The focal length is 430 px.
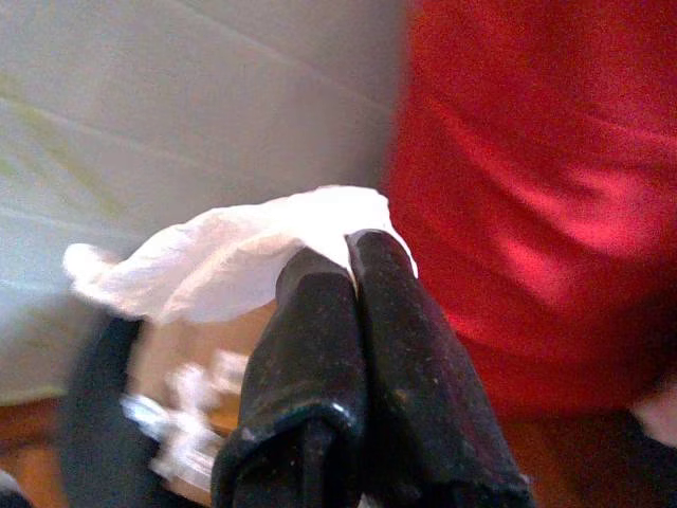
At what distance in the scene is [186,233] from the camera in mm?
96

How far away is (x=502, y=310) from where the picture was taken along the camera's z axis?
0.296 meters

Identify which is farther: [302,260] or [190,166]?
[190,166]

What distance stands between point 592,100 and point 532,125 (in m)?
0.024

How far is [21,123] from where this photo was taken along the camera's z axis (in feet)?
0.870

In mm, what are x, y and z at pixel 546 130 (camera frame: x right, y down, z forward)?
(88, -50, 171)

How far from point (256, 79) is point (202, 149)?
7.1cm

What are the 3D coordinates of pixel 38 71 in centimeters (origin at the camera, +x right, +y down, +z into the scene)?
(-16.4, -10.3, 24.1)

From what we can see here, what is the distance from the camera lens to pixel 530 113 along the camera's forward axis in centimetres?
17.0

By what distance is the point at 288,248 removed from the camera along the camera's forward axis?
0.083 metres

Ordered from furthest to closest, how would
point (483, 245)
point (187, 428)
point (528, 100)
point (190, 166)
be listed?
point (187, 428) > point (190, 166) > point (483, 245) > point (528, 100)

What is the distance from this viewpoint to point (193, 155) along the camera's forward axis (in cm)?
32.0

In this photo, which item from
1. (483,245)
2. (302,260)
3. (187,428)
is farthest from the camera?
(187,428)

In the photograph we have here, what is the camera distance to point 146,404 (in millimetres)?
397

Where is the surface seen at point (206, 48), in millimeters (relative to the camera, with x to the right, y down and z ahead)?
(-73, -122, 252)

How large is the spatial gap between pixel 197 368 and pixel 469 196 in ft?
1.085

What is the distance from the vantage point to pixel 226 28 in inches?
9.64

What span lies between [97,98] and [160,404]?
277 mm

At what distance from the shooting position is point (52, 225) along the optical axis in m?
0.351

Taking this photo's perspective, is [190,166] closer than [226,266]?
No

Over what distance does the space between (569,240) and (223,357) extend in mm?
338

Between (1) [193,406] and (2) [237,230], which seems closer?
(2) [237,230]

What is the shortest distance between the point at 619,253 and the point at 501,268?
62 millimetres
